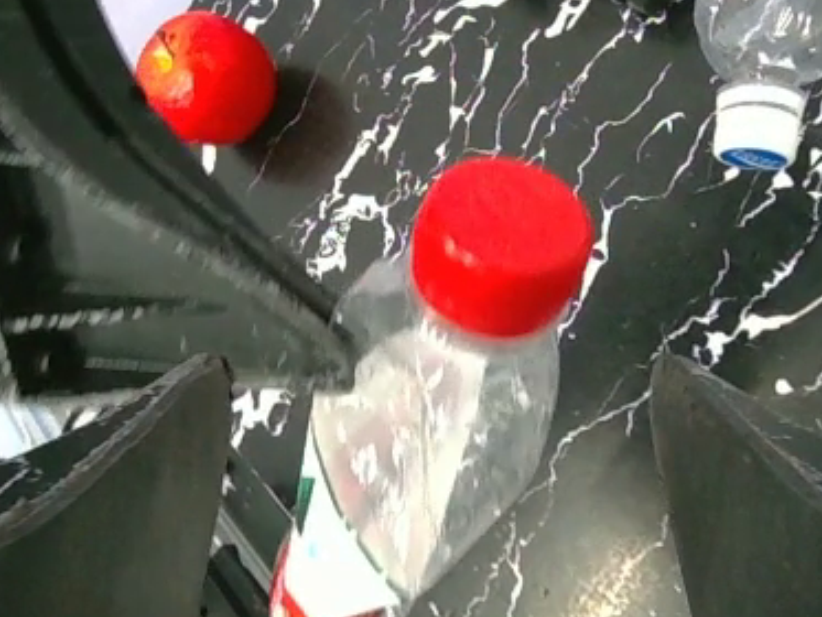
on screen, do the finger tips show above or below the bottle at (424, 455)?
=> Above.
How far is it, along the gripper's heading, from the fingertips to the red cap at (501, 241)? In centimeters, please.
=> 1.7 centimeters.
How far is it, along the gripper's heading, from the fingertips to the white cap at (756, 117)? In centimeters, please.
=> 16.1 centimeters.
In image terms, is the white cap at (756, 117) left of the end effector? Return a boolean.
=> False
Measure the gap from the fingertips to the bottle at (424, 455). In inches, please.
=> 1.2 inches.
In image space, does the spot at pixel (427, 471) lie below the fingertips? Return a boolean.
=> True.
